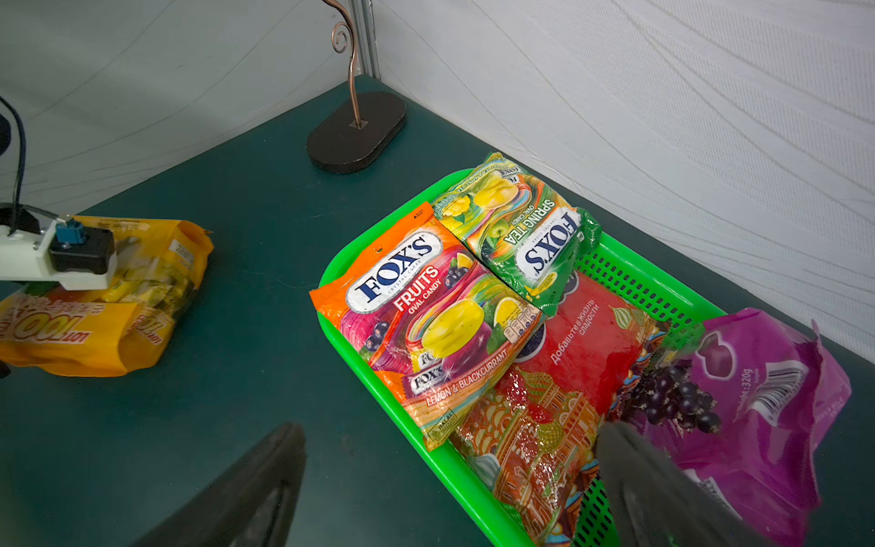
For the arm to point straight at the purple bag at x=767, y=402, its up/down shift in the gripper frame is 6.7 centimetres down.
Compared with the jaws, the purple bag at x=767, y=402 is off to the right.
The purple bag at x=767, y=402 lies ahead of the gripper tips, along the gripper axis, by 7.4 centimetres.
